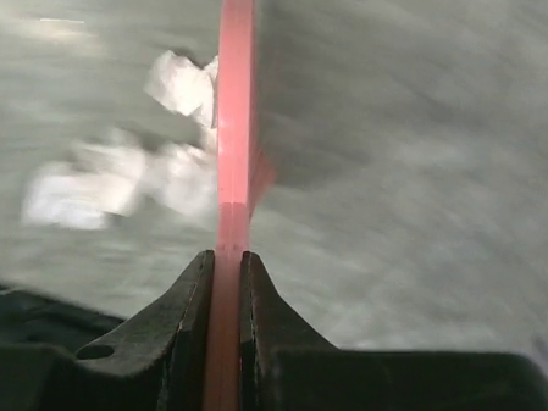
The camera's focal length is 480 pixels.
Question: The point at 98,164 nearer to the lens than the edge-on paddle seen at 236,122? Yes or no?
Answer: no

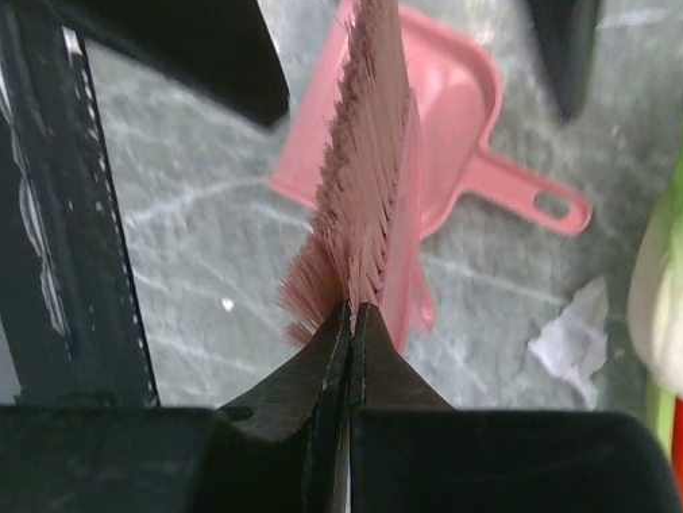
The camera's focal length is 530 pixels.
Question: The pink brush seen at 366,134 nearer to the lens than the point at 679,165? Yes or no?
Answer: yes

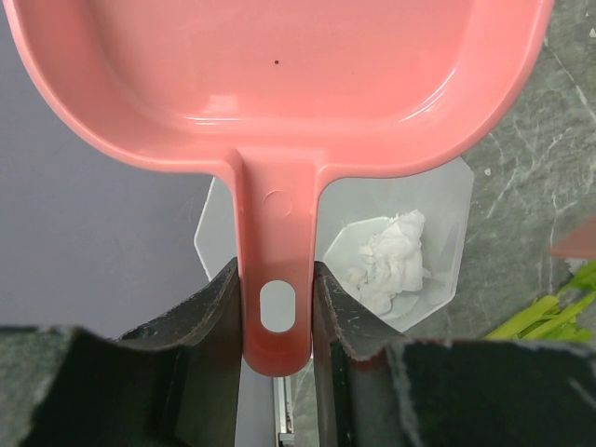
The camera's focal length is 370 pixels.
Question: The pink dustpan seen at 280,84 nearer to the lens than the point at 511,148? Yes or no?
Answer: yes

